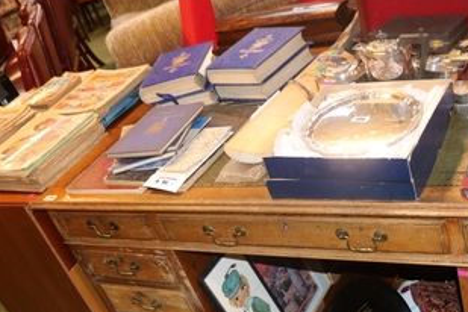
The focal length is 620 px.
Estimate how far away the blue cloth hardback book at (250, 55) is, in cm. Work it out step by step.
Opposite edges: (220, 84), (295, 26)
Physical size ≈ 31.6 cm
Size in the image = √((295 − 220)² + (84 − 26)²) = 95 px
Distance from the camera = focal length × physical size ÷ size in the image = 620 × 31.6 ÷ 95 = 206.2 cm
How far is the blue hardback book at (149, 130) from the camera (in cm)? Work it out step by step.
Opposite edges: (107, 156), (203, 105)
Physical size ≈ 34.7 cm
Size in the image = √((203 − 107)² + (156 − 105)²) = 109 px
Distance from the camera = focal length × physical size ÷ size in the image = 620 × 34.7 ÷ 109 = 197.4 cm
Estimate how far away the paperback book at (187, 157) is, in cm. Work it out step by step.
Opposite edges: (159, 190), (231, 126)
Physical size ≈ 29.0 cm
Size in the image = √((231 − 159)² + (190 − 126)²) = 96 px
Distance from the camera = focal length × physical size ÷ size in the image = 620 × 29.0 ÷ 96 = 187.3 cm
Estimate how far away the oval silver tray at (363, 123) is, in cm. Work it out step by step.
Opposite edges: (305, 140), (422, 103)
Physical size ≈ 32.2 cm
Size in the image = √((422 − 305)² + (140 − 103)²) = 123 px
Distance from the camera = focal length × physical size ÷ size in the image = 620 × 32.2 ÷ 123 = 162.3 cm
